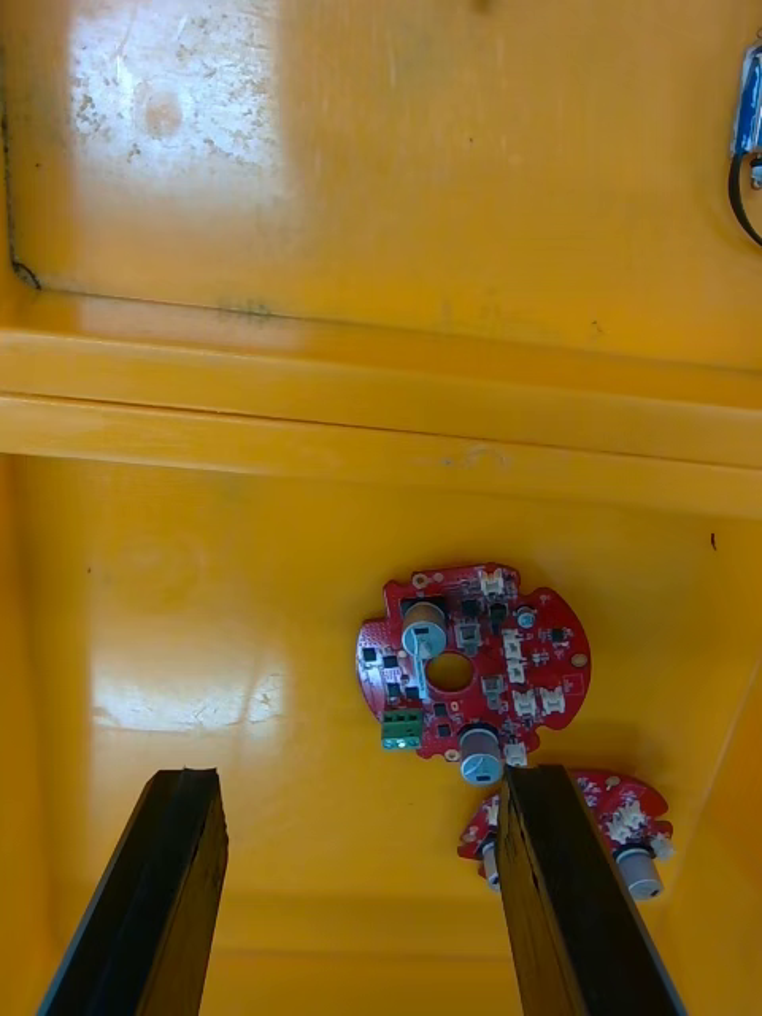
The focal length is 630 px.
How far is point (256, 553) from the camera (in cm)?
23.7
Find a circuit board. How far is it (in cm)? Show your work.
Location: (524, 664)
Edge pixels: (357, 664), (589, 664)
Size in pixels = 589 - 357 = 232 px
Physical size ≈ 9.0 cm
Distance = focal length · physical size / size in pixels = 630 · 9.0 / 232 = 24.4 cm
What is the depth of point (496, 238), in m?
0.203
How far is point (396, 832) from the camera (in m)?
0.288
